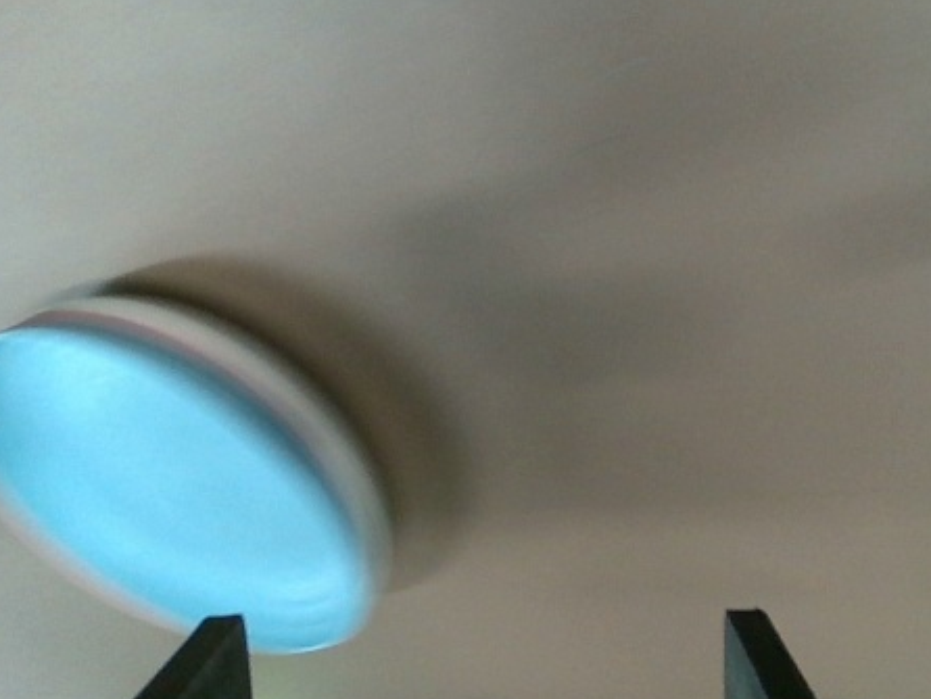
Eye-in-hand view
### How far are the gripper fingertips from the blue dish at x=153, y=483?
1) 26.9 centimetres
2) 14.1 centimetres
1

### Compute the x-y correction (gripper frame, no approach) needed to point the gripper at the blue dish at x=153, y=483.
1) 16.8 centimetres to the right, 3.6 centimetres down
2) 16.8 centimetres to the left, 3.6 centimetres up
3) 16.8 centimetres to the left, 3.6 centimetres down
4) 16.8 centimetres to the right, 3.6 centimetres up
3

